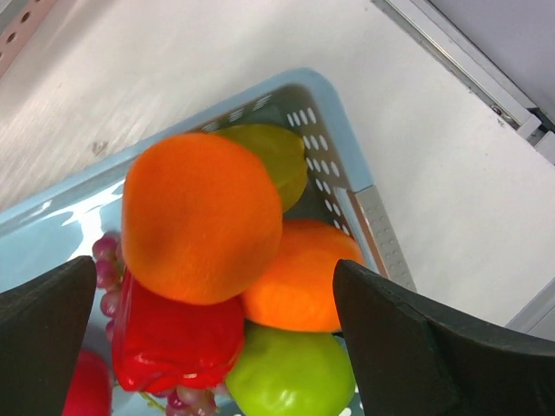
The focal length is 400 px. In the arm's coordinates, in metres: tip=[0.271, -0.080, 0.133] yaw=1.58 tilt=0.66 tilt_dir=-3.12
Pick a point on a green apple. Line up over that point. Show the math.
Green apple: at (289, 381)
Going straight down, the gripper lands at: (213, 264)
Error right in the picture ≈ 0.040 m
Error up in the picture ≈ -0.084 m
Picture right, in the arm's axes = (cos(yaw), sin(yaw)) = (cos(1.58), sin(1.58)) = (-0.009, 1.000)
Picture up, in the arm's axes = (-sin(yaw), cos(yaw)) = (-1.000, -0.009)
Move = error right · picture right + error up · picture up = 0.040 · (-0.009, 1.000) + (-0.084) · (-1.000, -0.009) = (0.084, 0.041) m
New position = tip + move = (0.271, -0.080) + (0.084, 0.041) = (0.355, -0.039) m
Length of the move = √(0.084² + 0.041²) = 0.093 m
Lined up before the move (within 0.02 m)? 0.093 ≥ 0.02, so no
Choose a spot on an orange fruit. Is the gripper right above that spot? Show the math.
Orange fruit: at (201, 216)
Going straight down, the gripper lands at: (213, 264)
Error right in the picture ≈ -0.005 m
Error up in the picture ≈ 0.019 m
Picture right, in the arm's axes = (cos(yaw), sin(yaw)) = (cos(1.58), sin(1.58)) = (-0.009, 1.000)
Picture up, in the arm's axes = (-sin(yaw), cos(yaw)) = (-1.000, -0.009)
Move = error right · picture right + error up · picture up = -0.005 · (-0.009, 1.000) + 0.019 · (-1.000, -0.009) = (-0.019, -0.005) m
New position = tip + move = (0.271, -0.080) + (-0.019, -0.005) = (0.252, -0.085) m
Length of the move = √((-0.019)² + (-0.005)²) = 0.01965 m
Lined up (within 0.02 m)? 0.01965 < 0.02, so yes
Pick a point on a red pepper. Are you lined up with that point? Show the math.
Red pepper: at (173, 343)
Going straight down, the gripper lands at: (213, 264)
Error right in the picture ≈ -0.020 m
Error up in the picture ≈ -0.050 m
Picture right, in the arm's axes = (cos(yaw), sin(yaw)) = (cos(1.58), sin(1.58)) = (-0.009, 1.000)
Picture up, in the arm's axes = (-sin(yaw), cos(yaw)) = (-1.000, -0.009)
Move = error right · picture right + error up · picture up = -0.020 · (-0.009, 1.000) + (-0.050) · (-1.000, -0.009) = (0.050, -0.020) m
New position = tip + move = (0.271, -0.080) + (0.050, -0.020) = (0.321, -0.100) m
Length of the move = √(0.050² + (-0.020)²) = 0.054 m
Lined up (within 0.02 m)? 0.054 ≥ 0.02, so no
